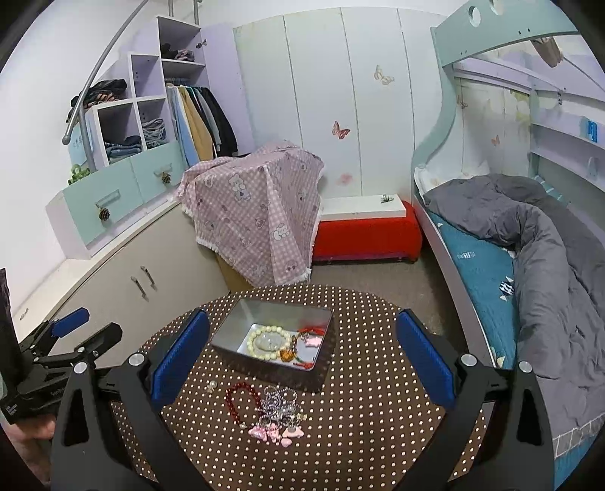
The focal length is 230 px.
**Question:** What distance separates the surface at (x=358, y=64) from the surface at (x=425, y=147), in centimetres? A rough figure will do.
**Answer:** 73 cm

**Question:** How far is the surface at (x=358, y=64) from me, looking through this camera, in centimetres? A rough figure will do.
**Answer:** 114 cm

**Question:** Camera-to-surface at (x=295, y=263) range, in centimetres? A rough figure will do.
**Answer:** 105 cm

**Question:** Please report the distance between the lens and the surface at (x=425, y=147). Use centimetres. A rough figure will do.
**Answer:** 133 cm

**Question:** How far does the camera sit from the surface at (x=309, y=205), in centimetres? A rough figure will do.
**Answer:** 138 cm

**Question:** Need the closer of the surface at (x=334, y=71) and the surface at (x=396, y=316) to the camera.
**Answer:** the surface at (x=396, y=316)

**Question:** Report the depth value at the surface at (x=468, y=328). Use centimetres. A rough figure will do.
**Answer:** 65 cm

